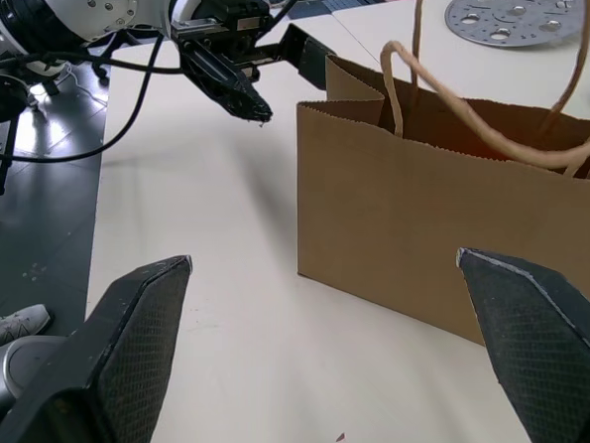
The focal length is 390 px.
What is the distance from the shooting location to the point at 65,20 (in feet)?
0.940

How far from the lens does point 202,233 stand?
1.151 ft

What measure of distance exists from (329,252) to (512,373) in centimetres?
20.4

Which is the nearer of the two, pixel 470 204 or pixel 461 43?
pixel 470 204

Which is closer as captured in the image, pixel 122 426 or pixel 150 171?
pixel 122 426

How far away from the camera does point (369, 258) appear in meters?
0.268

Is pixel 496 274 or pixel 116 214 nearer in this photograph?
pixel 496 274

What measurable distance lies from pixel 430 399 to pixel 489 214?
13.0 centimetres

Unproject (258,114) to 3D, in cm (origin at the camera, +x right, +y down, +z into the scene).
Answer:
(-2.1, -6.2, 22.8)

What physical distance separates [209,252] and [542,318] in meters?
0.292

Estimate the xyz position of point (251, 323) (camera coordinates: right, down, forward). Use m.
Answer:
(-0.033, 0.076, 0.293)

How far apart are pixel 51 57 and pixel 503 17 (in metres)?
0.581

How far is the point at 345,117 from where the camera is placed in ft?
0.736

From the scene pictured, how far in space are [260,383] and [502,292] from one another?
0.702 feet

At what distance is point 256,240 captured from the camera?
343 mm

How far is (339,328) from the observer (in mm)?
287

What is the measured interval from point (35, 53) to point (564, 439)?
1.233ft

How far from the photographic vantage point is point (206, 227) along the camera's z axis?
1.168 feet

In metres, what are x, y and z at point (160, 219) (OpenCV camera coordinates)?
(-0.127, -0.002, 0.365)

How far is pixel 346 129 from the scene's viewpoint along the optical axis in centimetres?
20.8

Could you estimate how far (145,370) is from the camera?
0.071 meters

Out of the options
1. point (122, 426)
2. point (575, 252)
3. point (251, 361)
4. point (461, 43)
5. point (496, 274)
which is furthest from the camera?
point (461, 43)

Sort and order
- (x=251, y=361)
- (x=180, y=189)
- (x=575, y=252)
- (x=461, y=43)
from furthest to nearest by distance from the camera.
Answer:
(x=461, y=43) → (x=180, y=189) → (x=251, y=361) → (x=575, y=252)
